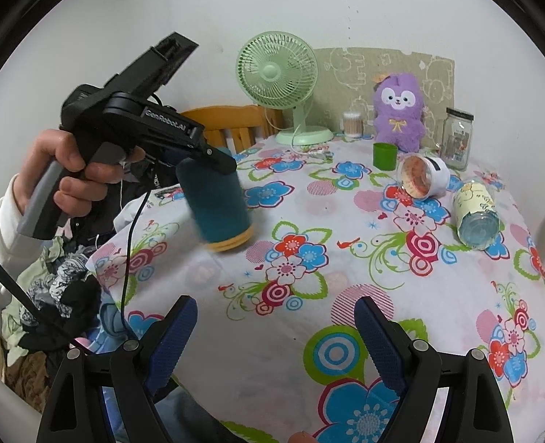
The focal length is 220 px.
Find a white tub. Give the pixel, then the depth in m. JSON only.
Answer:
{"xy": [424, 177], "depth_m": 0.287}

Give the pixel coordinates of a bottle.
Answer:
[476, 217]

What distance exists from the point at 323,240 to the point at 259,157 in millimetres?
354

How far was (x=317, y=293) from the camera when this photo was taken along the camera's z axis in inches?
8.09

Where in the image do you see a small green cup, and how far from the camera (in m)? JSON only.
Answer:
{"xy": [385, 155], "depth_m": 0.388}

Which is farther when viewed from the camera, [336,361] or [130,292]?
[130,292]

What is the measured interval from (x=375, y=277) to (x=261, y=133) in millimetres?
755

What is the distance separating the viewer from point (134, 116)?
12.2cm

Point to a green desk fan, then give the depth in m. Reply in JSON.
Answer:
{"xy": [277, 72], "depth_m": 0.450}

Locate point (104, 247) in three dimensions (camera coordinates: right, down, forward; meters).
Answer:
(-0.320, 0.043, 0.336)

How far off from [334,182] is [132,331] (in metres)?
0.380

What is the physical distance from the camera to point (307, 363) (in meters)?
0.150

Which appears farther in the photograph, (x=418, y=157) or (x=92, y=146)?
(x=418, y=157)

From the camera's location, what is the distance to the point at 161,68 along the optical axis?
0.138m

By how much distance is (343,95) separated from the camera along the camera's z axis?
1.930ft

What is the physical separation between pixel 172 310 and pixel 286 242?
0.631ft

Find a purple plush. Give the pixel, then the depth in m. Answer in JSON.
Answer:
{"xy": [398, 111], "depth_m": 0.444}

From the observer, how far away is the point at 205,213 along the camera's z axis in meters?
0.233

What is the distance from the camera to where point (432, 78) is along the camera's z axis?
39.7 centimetres

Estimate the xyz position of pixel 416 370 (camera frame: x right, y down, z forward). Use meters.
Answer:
(0.049, 0.050, 0.052)

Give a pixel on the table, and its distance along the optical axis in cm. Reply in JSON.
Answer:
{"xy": [448, 317], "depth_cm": 14.8}

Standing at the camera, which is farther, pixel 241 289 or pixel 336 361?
pixel 241 289

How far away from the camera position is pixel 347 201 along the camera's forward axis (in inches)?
12.98
